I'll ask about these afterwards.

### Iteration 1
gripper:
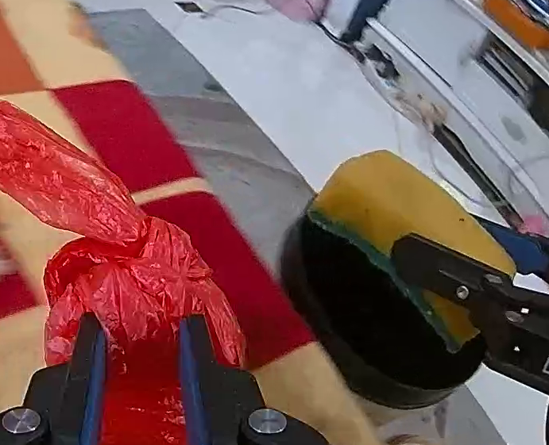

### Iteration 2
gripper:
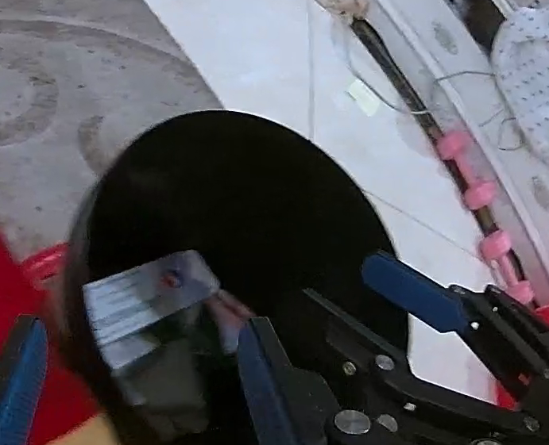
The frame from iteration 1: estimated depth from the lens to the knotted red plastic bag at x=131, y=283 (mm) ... 130
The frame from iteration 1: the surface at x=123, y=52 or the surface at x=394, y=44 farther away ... surface at x=394, y=44
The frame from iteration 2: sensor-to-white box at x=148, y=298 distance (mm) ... 344
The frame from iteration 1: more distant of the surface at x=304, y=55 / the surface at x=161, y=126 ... surface at x=304, y=55
